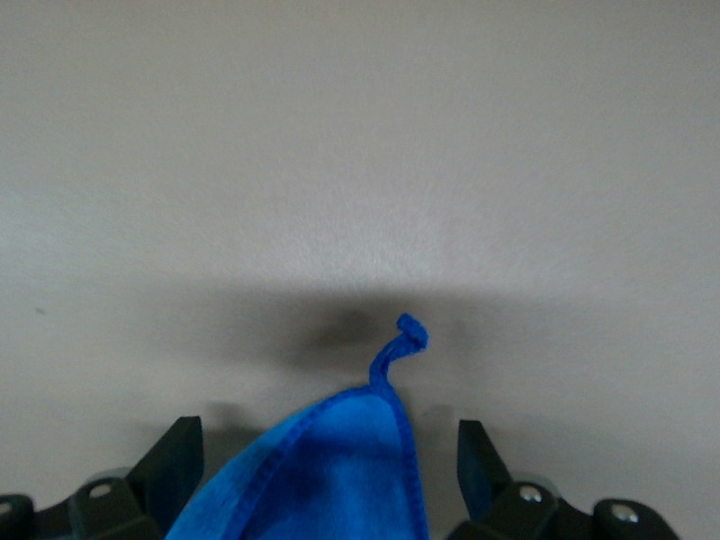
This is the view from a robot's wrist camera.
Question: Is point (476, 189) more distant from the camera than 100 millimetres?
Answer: yes

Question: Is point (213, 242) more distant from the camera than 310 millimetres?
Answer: no

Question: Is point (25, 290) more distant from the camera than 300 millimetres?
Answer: no

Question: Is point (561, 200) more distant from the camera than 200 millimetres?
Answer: no

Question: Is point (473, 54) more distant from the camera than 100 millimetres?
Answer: yes

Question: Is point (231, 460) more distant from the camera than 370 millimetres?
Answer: no

